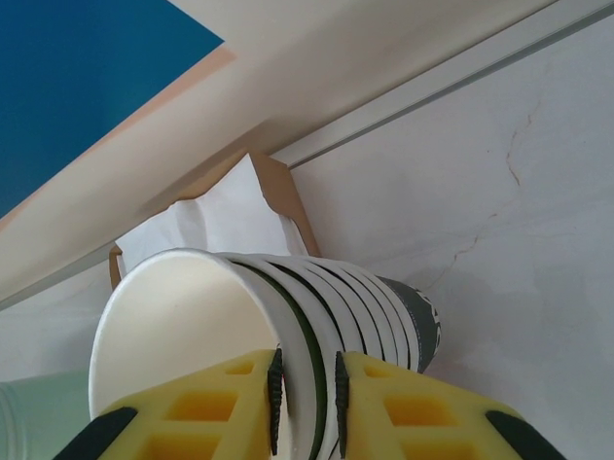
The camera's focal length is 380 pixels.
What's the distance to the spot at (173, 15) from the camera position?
Roughly 21.1 centimetres.
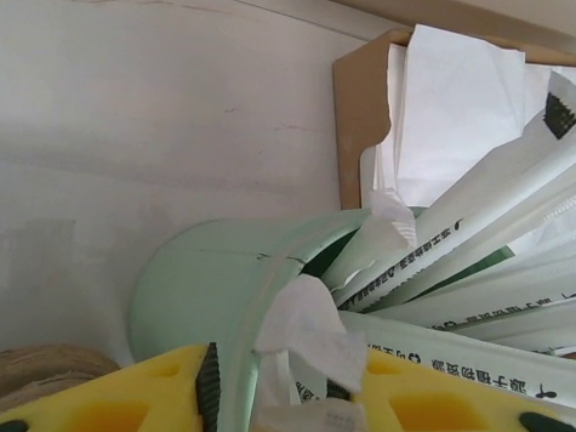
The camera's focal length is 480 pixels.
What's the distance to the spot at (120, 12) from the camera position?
Roughly 24.6 centimetres.
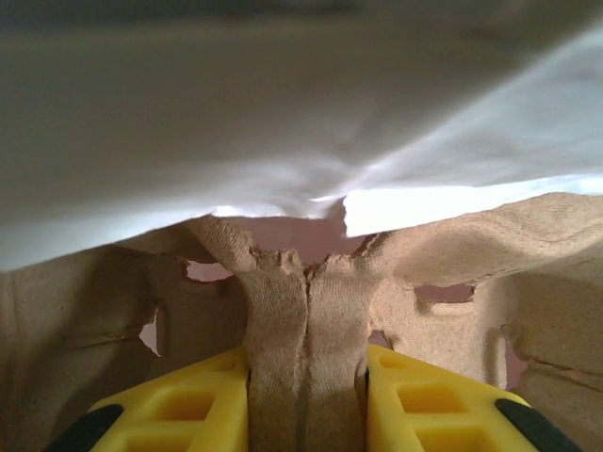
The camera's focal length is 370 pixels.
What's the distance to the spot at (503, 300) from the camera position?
Roughly 12.3 centimetres.
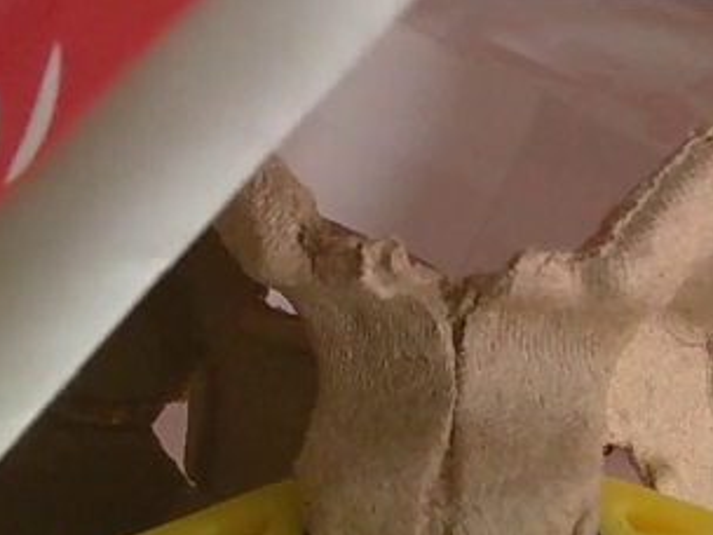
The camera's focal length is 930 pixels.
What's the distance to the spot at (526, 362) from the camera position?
Roughly 7.1 centimetres.
